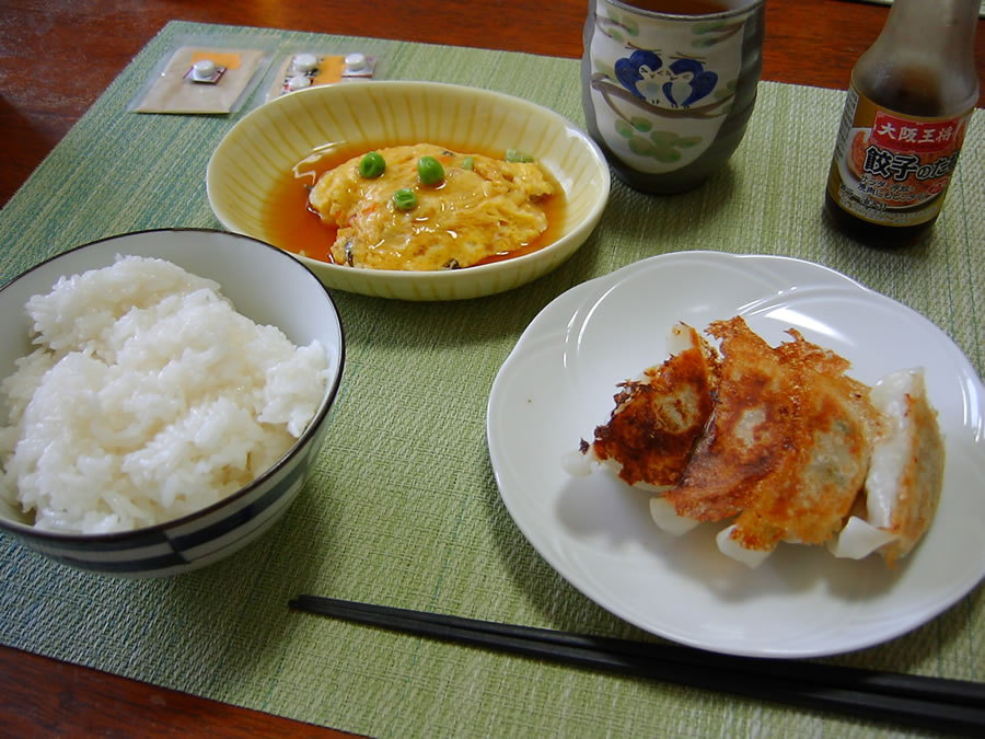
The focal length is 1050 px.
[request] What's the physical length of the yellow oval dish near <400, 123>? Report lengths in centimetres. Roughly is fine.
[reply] 20 centimetres
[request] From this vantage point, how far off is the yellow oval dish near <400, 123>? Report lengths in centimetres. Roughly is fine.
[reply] 56 centimetres
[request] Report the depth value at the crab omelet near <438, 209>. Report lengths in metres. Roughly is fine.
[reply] 0.50 metres
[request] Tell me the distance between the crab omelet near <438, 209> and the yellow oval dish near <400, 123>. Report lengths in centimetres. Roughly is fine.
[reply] 9 centimetres
